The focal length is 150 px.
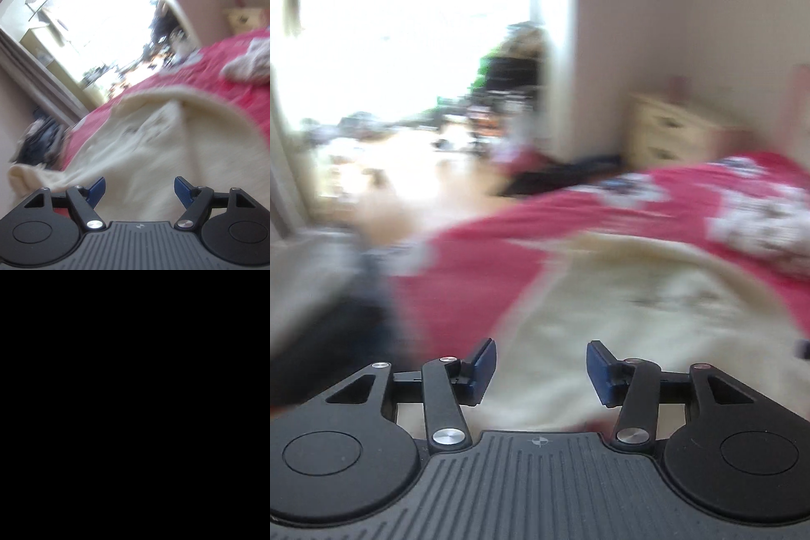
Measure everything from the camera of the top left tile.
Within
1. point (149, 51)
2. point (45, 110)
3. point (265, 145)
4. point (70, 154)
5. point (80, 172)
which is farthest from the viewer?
point (149, 51)

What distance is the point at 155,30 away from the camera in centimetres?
162.4

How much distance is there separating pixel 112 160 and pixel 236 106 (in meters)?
0.31

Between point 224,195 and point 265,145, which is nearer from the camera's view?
point 224,195

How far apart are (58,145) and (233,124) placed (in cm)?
63.9

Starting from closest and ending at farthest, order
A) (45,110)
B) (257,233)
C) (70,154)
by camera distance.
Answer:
(257,233), (70,154), (45,110)

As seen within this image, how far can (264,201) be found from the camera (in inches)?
5.12

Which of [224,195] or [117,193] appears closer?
[224,195]

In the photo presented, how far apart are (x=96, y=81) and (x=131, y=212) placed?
2255mm

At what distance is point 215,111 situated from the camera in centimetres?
27.3

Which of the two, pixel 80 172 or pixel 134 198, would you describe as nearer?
pixel 134 198

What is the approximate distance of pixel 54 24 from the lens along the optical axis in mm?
1725

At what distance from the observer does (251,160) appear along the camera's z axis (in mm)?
177

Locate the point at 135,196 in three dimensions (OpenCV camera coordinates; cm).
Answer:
(0.1, 10.9, 26.0)

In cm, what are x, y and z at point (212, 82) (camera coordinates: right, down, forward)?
(21.6, -14.9, 38.1)

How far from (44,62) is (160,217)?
83.14 inches

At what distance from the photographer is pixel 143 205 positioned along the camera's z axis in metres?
0.24

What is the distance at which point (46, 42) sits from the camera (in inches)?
61.03

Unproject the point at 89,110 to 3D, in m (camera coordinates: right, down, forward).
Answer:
(-0.624, -0.345, 2.058)

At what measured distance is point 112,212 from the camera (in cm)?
26.6

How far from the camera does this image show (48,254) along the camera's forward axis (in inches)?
1.39

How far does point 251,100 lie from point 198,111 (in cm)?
12.8

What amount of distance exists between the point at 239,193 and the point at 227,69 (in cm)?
39.5
